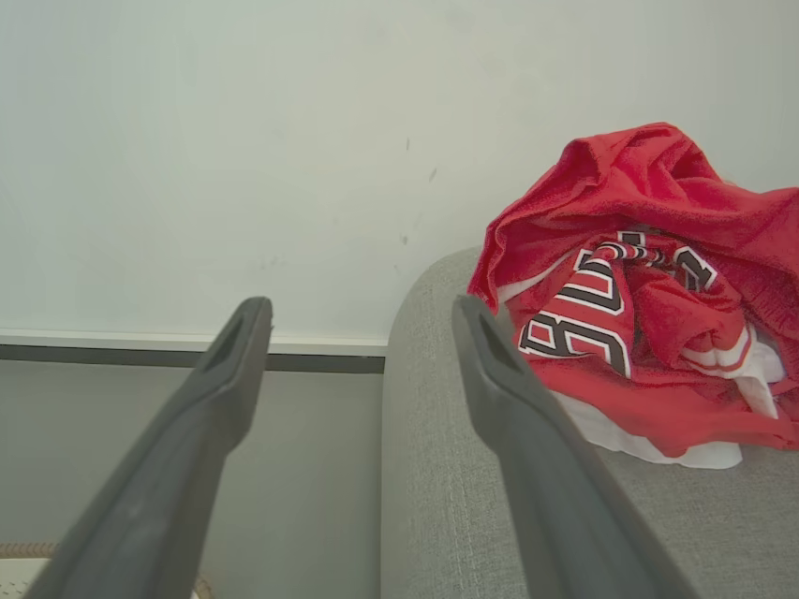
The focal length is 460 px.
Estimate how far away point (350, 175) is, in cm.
55.3
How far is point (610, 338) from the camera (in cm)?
22.6
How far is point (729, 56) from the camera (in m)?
0.45
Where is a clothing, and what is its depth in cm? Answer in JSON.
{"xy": [649, 260], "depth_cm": 24.3}
